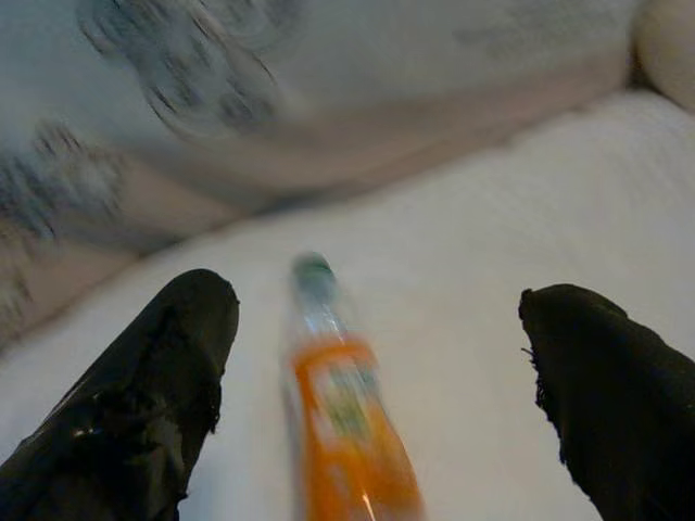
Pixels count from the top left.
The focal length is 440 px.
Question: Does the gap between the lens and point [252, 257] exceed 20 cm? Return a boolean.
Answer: true

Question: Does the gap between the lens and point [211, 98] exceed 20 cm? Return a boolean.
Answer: true

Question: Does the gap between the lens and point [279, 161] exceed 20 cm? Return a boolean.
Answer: true

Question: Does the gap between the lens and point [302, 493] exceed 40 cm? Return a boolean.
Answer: false

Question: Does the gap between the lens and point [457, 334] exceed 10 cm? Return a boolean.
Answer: true

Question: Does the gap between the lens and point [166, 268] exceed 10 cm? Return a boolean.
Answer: true

